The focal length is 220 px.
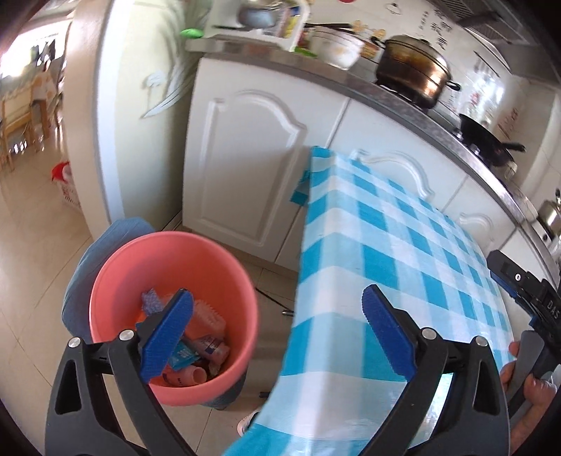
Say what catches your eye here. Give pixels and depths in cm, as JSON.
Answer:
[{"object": "blue padded stool", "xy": [105, 239], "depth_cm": 25.9}, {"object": "pink bucket", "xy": [210, 267], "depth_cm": 30.6}]

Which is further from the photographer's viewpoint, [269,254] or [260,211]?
[269,254]

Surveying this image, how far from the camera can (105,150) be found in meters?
0.339

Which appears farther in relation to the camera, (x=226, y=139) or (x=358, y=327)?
(x=226, y=139)

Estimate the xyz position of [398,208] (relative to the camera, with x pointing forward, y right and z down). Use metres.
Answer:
(0.388, 0.247, -0.041)

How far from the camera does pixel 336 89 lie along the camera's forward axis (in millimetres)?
409

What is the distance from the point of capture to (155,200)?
0.695 metres

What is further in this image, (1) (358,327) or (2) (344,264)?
(2) (344,264)

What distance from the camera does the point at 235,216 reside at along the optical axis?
2.383 feet

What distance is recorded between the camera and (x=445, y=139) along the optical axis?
377 mm

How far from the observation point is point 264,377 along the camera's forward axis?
1.884ft

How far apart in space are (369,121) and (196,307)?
55.8 cm

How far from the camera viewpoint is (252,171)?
60.2 cm

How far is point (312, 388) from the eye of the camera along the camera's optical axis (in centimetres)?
12.5

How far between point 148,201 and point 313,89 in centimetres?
62.4

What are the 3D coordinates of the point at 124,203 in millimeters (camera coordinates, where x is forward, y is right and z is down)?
(527, -460, -75)

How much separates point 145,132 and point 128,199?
0.210 m

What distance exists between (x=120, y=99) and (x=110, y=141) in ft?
0.365
